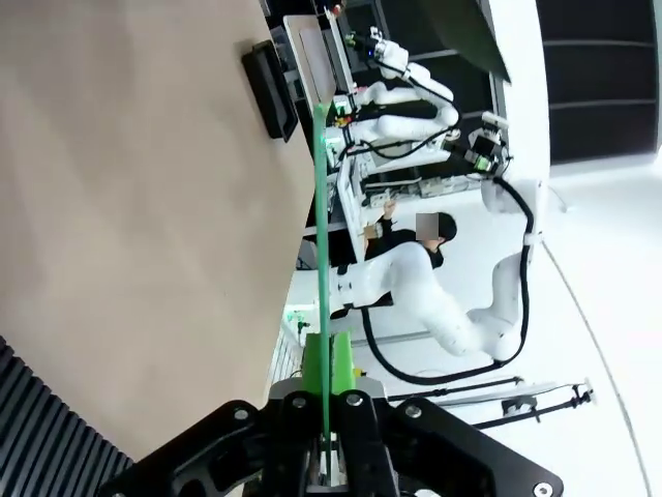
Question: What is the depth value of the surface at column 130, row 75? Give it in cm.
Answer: About 29.7 centimetres

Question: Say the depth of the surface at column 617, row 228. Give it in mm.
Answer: About 3507 millimetres

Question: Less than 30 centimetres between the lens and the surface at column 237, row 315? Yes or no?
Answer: No

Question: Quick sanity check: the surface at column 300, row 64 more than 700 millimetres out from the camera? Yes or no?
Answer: Yes

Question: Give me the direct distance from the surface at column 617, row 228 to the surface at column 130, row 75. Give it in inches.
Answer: About 188.9 inches

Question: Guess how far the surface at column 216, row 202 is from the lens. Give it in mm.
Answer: About 440 millimetres

